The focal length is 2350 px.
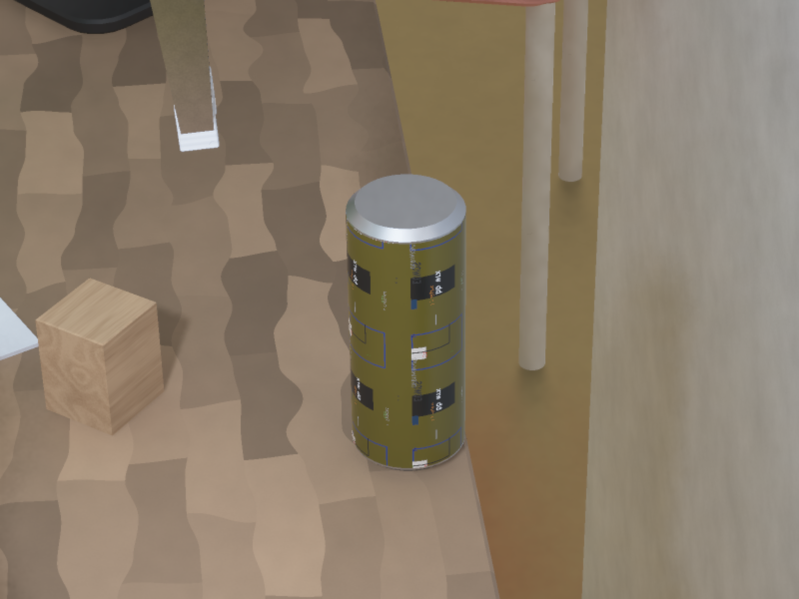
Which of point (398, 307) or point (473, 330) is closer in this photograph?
point (398, 307)

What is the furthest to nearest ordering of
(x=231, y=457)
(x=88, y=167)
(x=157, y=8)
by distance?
(x=88, y=167), (x=231, y=457), (x=157, y=8)

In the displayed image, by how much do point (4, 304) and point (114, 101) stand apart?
21.3cm

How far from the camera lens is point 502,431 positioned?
2393 millimetres

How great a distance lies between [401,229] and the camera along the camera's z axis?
1.012 m

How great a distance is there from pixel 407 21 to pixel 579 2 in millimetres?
509

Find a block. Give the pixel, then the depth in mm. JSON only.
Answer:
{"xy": [100, 355], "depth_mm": 1087}

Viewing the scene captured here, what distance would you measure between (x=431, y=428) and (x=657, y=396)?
673mm

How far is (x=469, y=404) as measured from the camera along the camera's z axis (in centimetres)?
243.1

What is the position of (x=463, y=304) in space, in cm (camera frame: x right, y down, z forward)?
(2.9, 0.2, 105.3)

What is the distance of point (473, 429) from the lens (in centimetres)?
239.7

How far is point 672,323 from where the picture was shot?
1646 millimetres

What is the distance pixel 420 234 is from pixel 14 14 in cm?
53.7

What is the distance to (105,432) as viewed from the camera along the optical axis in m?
1.114

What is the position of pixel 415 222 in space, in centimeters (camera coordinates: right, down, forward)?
(0.7, -3.4, 101.7)

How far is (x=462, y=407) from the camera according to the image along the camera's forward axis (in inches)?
42.74

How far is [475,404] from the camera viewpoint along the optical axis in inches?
95.71

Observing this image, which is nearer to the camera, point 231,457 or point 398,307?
point 398,307
